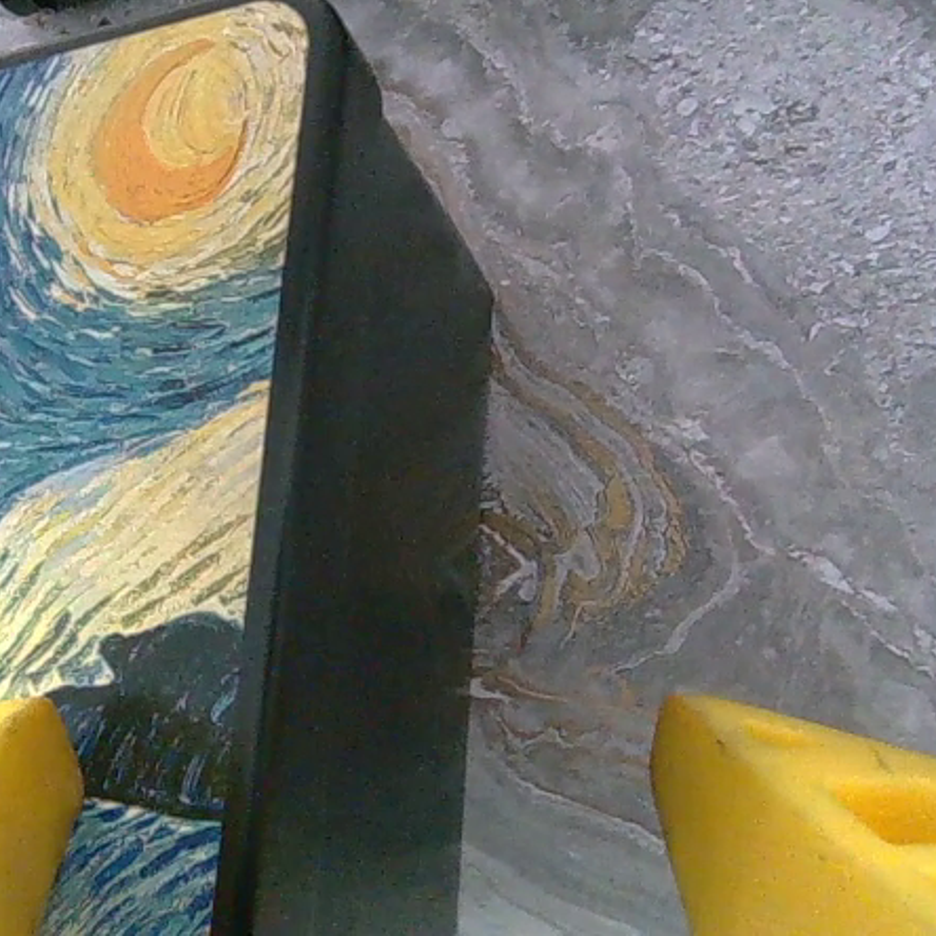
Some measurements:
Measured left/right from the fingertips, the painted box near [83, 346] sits 36 mm to the left.
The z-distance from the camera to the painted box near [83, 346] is 109 mm.
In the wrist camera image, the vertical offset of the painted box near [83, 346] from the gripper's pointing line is 35 mm up.
